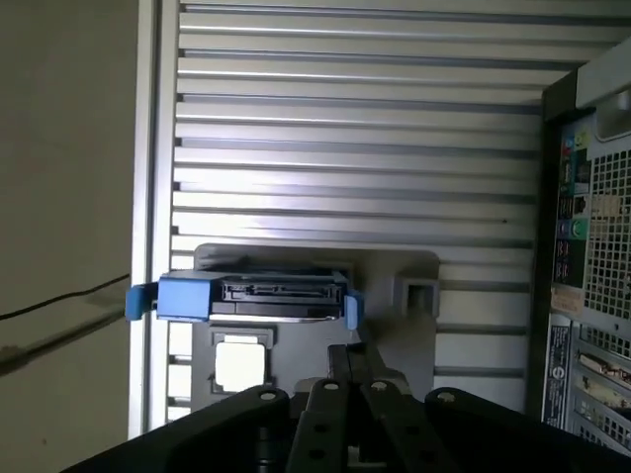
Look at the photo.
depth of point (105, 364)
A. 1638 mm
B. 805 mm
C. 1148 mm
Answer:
C
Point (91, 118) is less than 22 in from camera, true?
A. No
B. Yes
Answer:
A
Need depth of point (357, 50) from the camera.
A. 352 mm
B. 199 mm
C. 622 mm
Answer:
A
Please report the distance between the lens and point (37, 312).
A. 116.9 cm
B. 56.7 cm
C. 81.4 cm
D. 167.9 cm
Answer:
A
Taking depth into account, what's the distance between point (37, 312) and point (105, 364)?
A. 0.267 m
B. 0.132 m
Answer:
A
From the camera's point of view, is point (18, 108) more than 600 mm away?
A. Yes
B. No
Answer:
A
